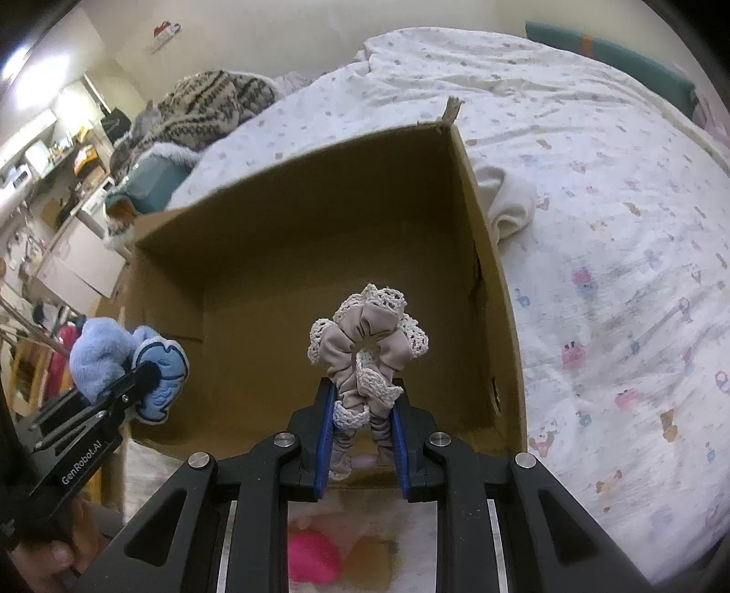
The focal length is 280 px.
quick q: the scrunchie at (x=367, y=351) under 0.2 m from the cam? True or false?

True

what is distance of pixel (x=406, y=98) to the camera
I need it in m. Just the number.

0.51

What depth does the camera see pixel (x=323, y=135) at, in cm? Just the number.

54

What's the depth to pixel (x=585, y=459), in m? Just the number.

0.13

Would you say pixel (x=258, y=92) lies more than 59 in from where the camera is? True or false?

False

